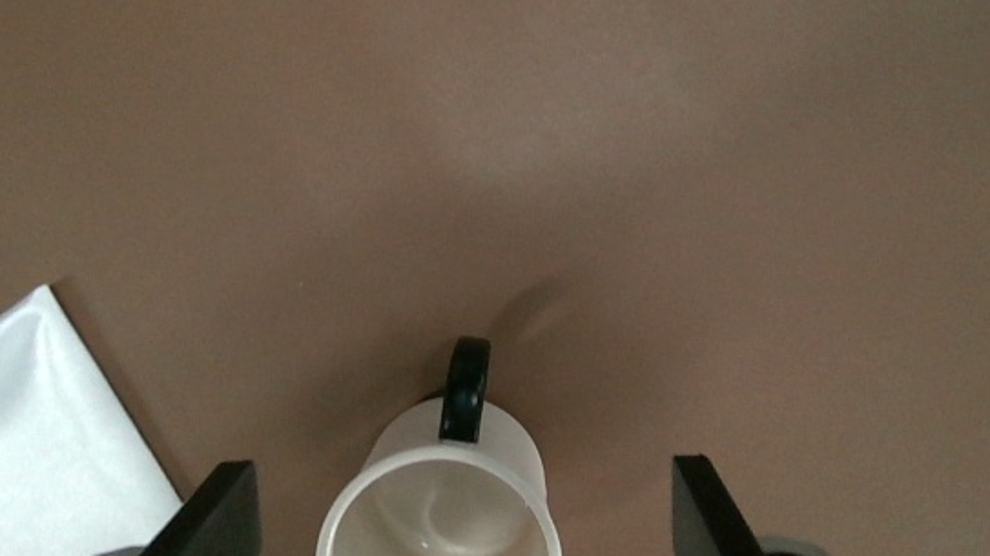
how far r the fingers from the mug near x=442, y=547 ~22.7 centimeters.
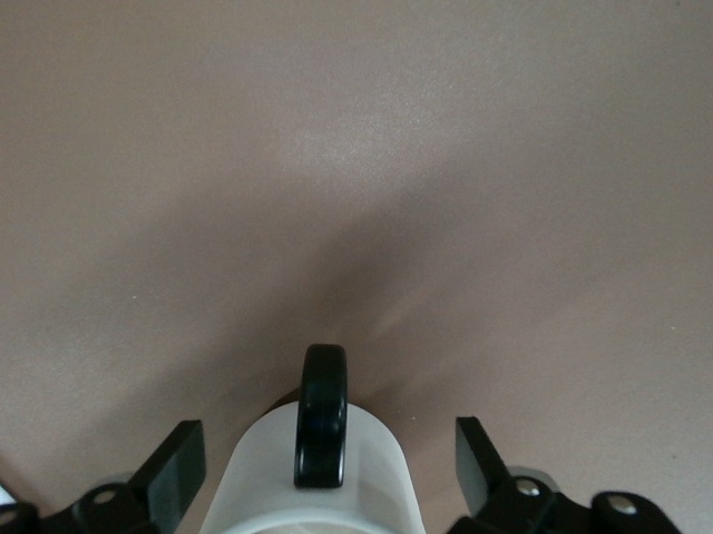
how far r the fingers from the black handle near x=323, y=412 ~2.2 centimeters.
